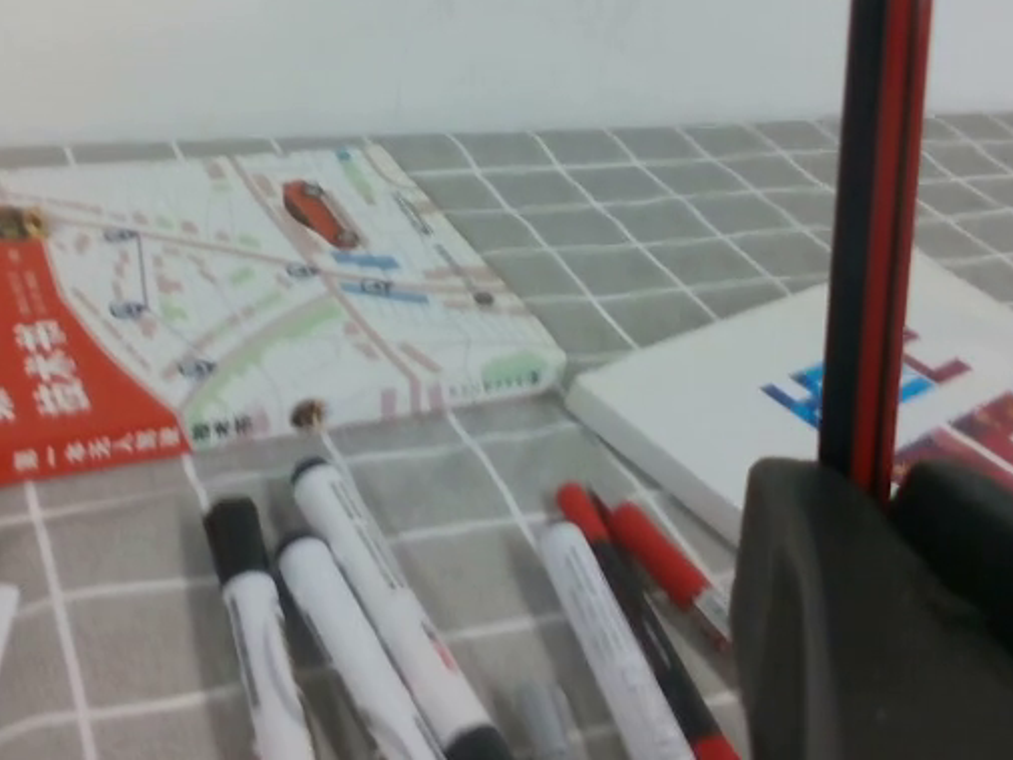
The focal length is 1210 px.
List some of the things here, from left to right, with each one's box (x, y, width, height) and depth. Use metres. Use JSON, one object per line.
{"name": "white marker", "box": [205, 497, 110, 263], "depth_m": 0.346}
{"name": "white marker", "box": [277, 533, 164, 227], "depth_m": 0.335}
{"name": "white marker", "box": [291, 457, 221, 303], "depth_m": 0.300}
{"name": "white marker", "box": [540, 521, 154, 239], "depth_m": 0.311}
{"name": "red marker", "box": [556, 483, 182, 277], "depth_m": 0.315}
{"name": "red marker", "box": [606, 503, 124, 147], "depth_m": 0.360}

